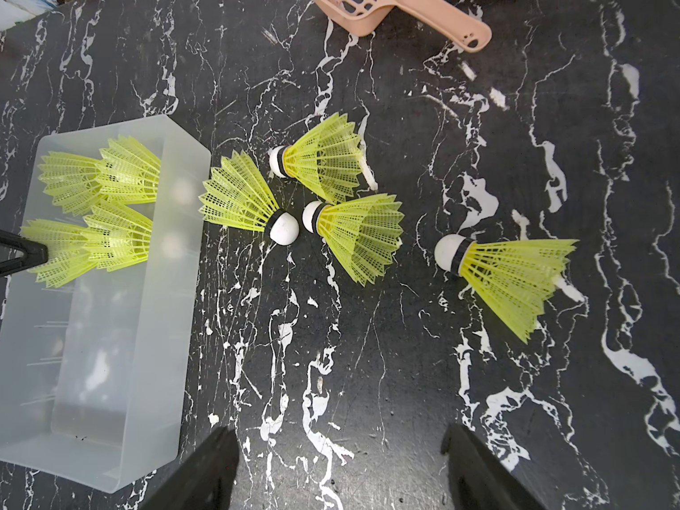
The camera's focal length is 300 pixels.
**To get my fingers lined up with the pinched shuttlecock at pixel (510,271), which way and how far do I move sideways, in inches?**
Should be 4.0 in to the right.

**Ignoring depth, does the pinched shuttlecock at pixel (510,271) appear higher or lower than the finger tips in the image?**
The pinched shuttlecock at pixel (510,271) is higher in the image.

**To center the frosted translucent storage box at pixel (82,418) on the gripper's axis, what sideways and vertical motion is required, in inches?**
Aligning the claw with the frosted translucent storage box at pixel (82,418) in the gripper frame takes 10.8 in to the left and 7.2 in down.

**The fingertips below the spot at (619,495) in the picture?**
No.

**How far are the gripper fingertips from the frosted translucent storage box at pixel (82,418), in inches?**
About 14.3 in from the frosted translucent storage box at pixel (82,418).

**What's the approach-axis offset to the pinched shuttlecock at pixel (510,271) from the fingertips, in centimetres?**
Roughly 10.1 cm.

